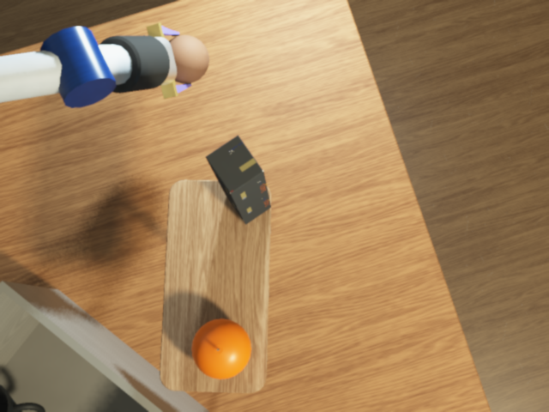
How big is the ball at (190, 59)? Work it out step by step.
Real size: about 6.3 cm
Edges: (186, 35), (194, 81)
Size in pixels = sqrt((194 - 186)^2 + (81 - 35)^2) = 47 px
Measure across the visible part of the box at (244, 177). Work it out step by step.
Real size: about 4.4 cm
Edges: (224, 191), (260, 167)
Size in pixels = sqrt((260 - 224)^2 + (191 - 167)^2) = 43 px
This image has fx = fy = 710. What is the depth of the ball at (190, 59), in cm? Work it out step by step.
Depth = focal length * real size / size in pixels = 710 * 6.3 / 47 = 95.2 cm
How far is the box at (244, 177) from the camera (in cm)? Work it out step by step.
Depth = focal length * real size / size in pixels = 710 * 4.4 / 43 = 72.7 cm
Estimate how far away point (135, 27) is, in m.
1.20
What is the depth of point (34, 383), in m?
1.10
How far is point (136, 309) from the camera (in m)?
1.12
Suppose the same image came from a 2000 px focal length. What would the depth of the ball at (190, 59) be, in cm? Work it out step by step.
Depth = focal length * real size / size in pixels = 2000 * 6.3 / 47 = 268.1 cm
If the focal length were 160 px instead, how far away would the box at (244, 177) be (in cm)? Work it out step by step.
Depth = focal length * real size / size in pixels = 160 * 4.4 / 43 = 16.4 cm
